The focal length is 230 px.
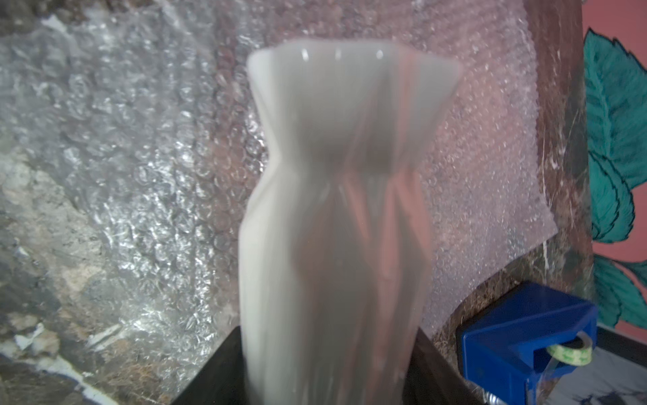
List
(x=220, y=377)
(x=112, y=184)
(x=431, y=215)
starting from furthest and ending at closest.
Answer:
(x=431, y=215), (x=112, y=184), (x=220, y=377)

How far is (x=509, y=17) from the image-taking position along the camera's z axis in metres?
0.237

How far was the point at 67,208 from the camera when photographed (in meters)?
0.112

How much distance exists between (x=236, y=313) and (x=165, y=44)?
0.504ft

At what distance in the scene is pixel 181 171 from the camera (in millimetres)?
130

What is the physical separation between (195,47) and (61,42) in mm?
56

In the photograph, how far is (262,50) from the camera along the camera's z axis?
0.139m

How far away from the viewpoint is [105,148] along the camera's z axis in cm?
11.5

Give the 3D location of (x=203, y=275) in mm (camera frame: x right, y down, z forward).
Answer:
(-73, 39, 141)

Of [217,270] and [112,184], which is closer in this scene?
[112,184]

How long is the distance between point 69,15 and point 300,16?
0.384 feet

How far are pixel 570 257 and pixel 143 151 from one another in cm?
57.4

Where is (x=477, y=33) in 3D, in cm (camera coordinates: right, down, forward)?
(15.3, -15.8, 21.9)

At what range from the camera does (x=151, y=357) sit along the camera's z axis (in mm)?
135

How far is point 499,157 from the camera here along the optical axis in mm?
257

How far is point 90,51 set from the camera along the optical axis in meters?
0.109

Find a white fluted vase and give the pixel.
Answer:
(335, 174)

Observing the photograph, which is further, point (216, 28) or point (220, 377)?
point (216, 28)
